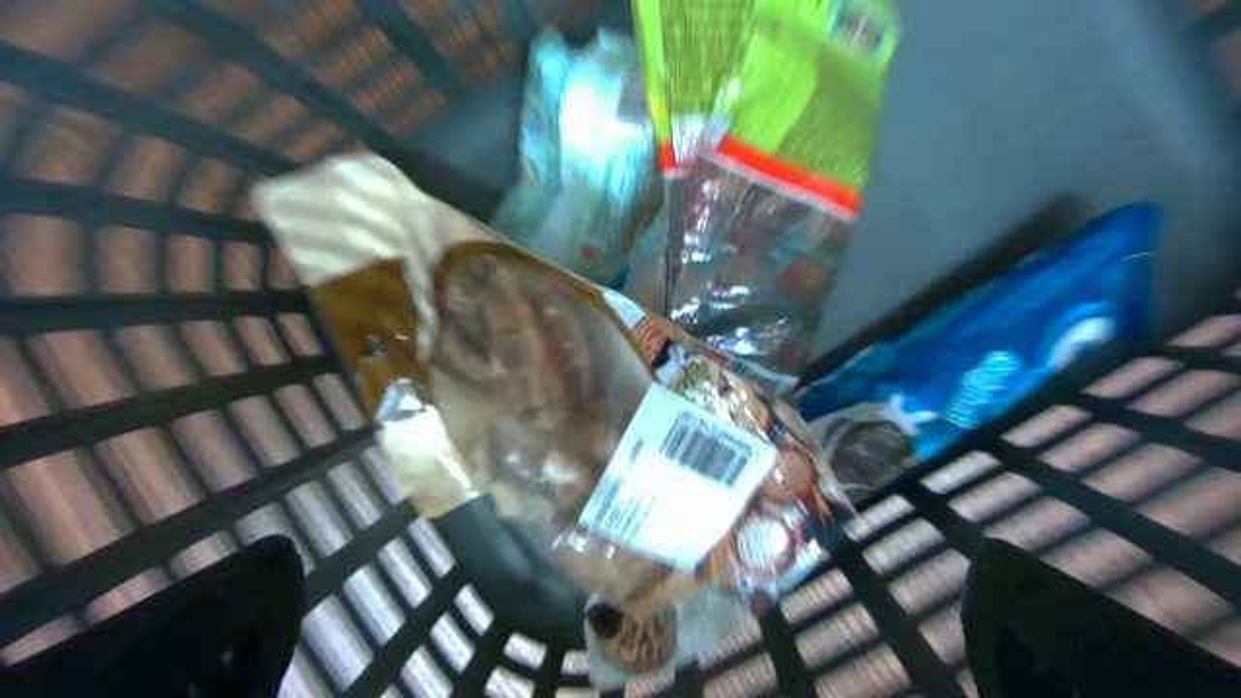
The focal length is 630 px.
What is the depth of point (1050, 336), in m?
0.23
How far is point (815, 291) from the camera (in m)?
0.25
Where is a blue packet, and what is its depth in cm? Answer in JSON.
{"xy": [937, 379], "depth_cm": 23.3}
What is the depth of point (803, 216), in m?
0.23
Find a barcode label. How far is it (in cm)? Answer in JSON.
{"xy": [691, 464], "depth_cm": 19.0}
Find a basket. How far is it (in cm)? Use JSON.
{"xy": [187, 444], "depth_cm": 18.7}
